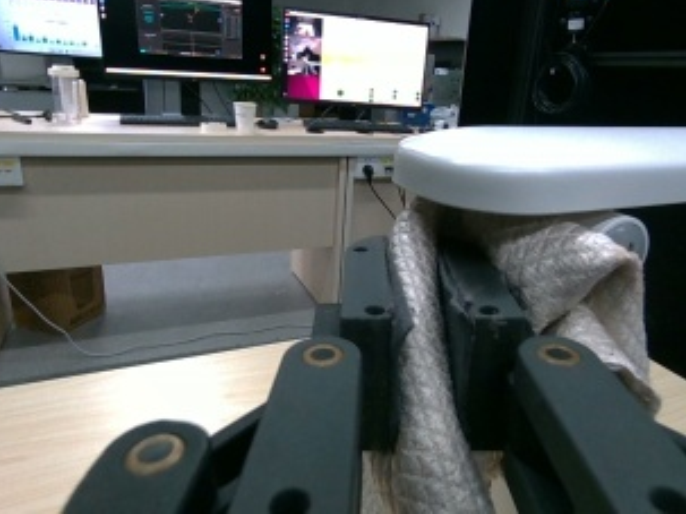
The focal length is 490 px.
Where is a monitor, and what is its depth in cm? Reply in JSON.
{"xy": [356, 55], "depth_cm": 203.4}
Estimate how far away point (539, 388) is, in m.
0.062
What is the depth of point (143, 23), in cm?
172.8
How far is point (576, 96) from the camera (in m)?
1.399
